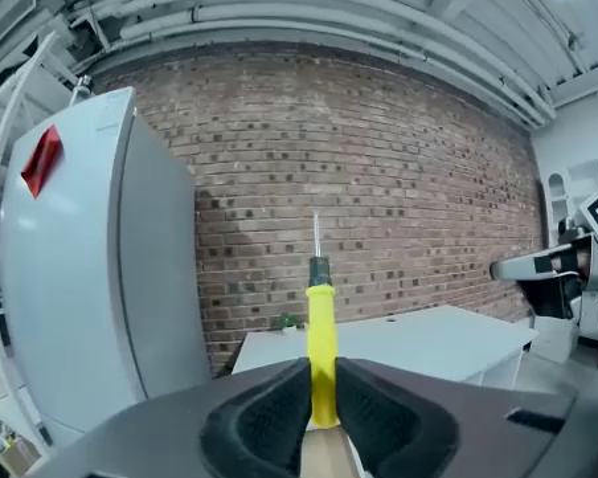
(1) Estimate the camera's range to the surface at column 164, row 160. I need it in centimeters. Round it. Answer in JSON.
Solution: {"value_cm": 57}
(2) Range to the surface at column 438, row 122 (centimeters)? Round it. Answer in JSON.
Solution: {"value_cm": 117}
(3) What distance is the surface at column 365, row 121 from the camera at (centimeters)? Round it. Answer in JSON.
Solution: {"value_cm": 108}
